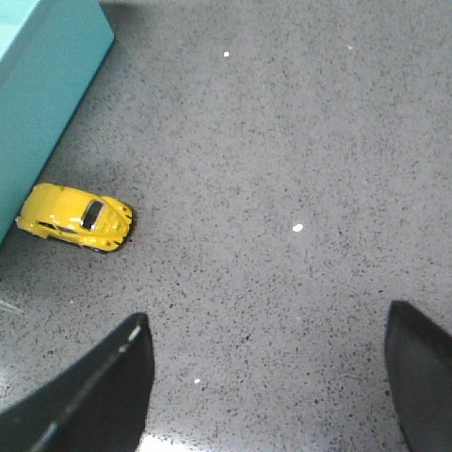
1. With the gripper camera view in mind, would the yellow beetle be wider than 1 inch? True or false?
True.
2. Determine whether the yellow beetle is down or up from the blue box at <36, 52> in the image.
Down.
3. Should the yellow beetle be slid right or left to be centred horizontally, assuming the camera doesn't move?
Right.
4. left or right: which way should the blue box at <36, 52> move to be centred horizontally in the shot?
Right.
